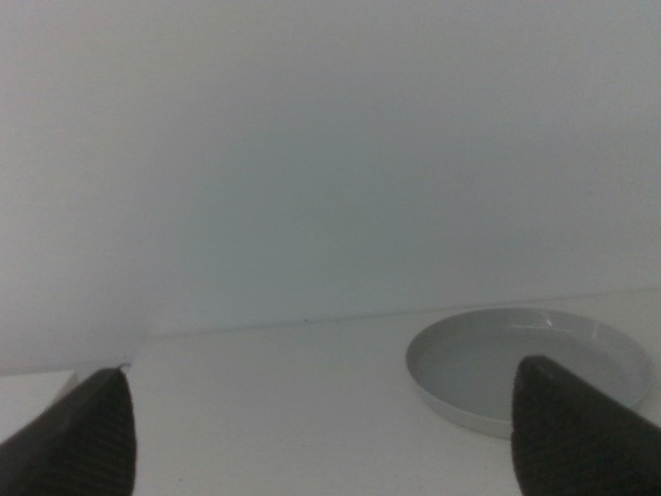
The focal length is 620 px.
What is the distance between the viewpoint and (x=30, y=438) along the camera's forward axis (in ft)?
0.286

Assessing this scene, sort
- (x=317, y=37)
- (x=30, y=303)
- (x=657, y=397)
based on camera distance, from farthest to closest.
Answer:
1. (x=30, y=303)
2. (x=317, y=37)
3. (x=657, y=397)

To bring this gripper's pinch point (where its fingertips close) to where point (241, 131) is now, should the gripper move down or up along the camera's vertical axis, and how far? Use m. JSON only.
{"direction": "up", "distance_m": 0.140}

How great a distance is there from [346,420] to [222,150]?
281 millimetres

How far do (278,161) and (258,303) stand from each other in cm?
15.4

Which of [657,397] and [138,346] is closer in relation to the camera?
[657,397]

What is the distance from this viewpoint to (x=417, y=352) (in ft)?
1.805

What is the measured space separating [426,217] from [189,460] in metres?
0.324

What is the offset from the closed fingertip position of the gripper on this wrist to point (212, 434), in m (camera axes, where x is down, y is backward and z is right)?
(0.117, -0.365, -0.092)

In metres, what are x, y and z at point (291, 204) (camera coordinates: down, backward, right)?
(-0.043, -0.619, -0.039)

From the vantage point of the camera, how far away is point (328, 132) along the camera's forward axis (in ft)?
1.956

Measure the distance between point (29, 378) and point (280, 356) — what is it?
24.8 cm

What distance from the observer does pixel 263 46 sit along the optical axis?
1.864 ft

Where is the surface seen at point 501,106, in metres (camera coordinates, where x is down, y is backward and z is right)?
(-0.133, -0.594, 0.161)

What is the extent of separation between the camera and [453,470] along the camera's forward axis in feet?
1.362

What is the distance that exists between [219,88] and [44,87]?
0.162 metres

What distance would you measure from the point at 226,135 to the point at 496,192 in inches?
10.61

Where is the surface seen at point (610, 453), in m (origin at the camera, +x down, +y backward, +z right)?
(0.028, -0.087, 0.038)

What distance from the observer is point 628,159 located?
24.21 inches

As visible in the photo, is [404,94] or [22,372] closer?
[404,94]

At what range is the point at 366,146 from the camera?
23.71 inches

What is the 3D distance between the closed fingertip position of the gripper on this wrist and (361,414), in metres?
0.385

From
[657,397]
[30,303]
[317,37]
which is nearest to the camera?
[657,397]

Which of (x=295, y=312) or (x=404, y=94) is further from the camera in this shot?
(x=295, y=312)

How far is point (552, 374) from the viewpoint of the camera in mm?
107

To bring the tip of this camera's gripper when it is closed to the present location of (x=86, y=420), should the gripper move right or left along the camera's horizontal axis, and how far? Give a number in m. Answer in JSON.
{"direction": "left", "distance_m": 0.037}

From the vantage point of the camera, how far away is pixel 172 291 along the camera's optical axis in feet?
2.126
